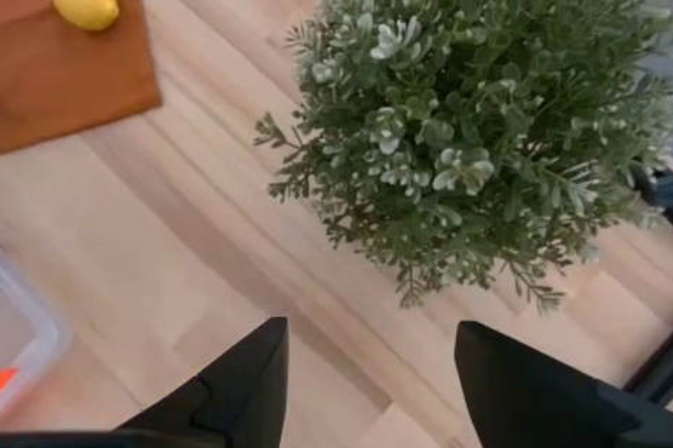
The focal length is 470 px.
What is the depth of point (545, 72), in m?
0.166
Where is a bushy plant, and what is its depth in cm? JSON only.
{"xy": [495, 129], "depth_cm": 17.5}
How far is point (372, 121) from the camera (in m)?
0.166
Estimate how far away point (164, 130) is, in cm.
38.3
